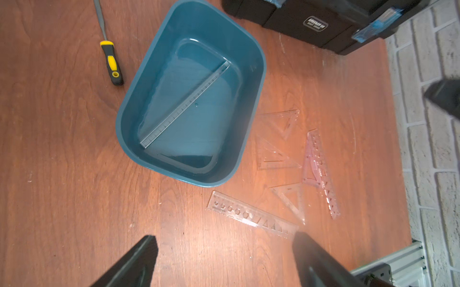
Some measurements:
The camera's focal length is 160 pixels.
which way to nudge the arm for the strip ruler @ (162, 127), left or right Left.
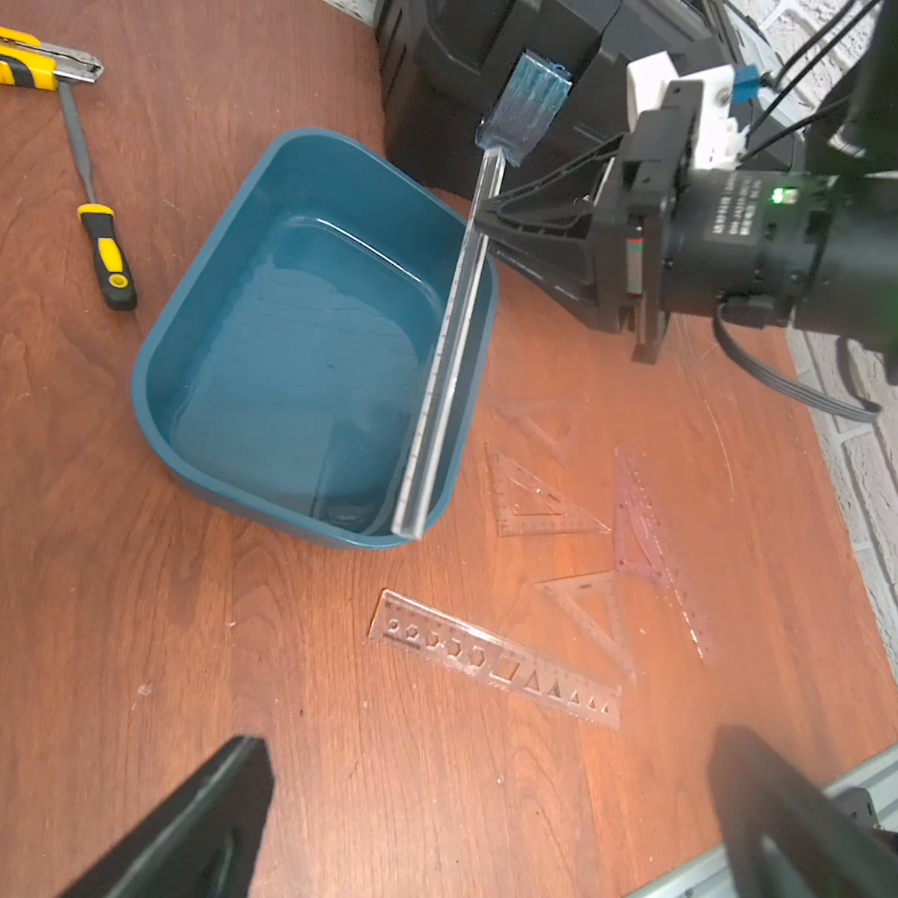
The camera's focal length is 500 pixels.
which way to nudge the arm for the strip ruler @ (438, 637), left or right Left.
